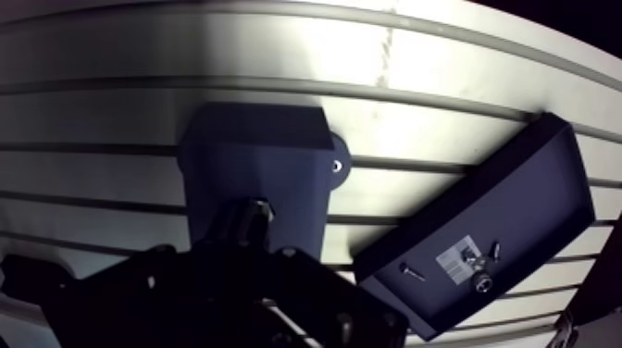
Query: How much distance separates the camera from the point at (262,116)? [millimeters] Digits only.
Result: 201
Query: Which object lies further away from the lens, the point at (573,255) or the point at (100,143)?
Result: point at (573,255)
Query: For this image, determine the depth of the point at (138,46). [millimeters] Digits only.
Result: 199
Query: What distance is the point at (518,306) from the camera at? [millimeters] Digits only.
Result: 351
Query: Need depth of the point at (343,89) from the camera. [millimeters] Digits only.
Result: 227
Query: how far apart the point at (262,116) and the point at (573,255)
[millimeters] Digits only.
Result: 373
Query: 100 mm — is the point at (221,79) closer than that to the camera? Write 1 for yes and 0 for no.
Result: 0
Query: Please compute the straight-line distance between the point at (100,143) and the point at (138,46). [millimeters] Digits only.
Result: 85
